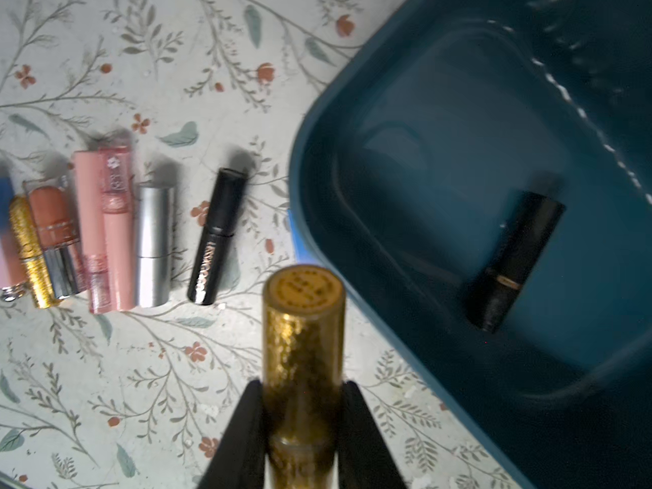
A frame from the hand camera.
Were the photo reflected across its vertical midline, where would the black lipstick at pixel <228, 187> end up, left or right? right
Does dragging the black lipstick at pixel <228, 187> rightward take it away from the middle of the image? no
